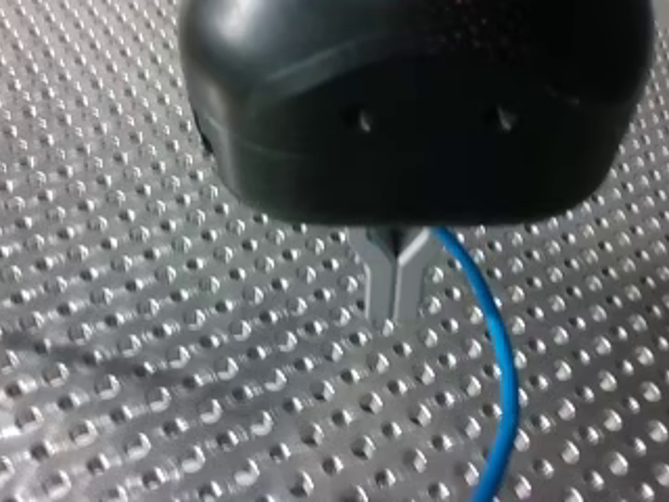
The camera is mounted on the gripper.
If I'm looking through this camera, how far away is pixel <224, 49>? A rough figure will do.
8 cm
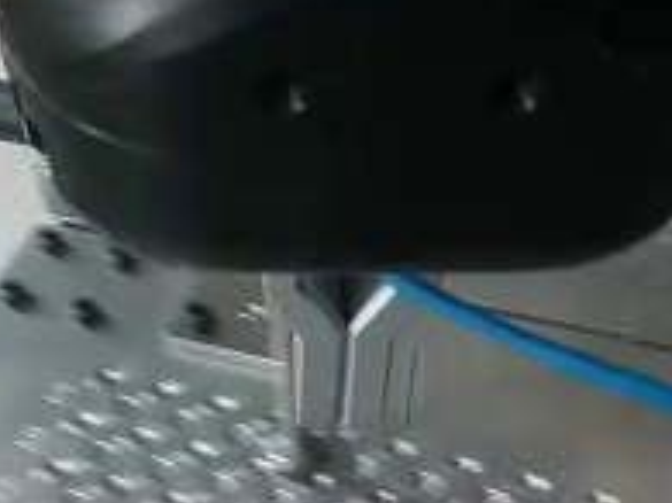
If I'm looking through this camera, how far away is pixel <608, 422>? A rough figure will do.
34 cm
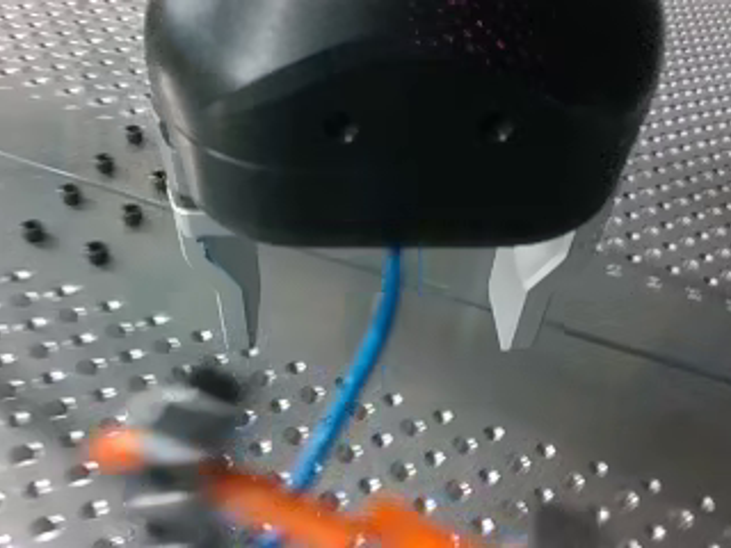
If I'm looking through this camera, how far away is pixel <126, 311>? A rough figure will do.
28 cm
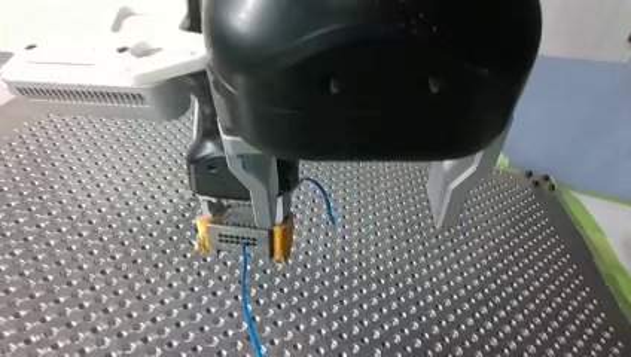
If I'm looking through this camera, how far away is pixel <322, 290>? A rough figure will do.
44 cm
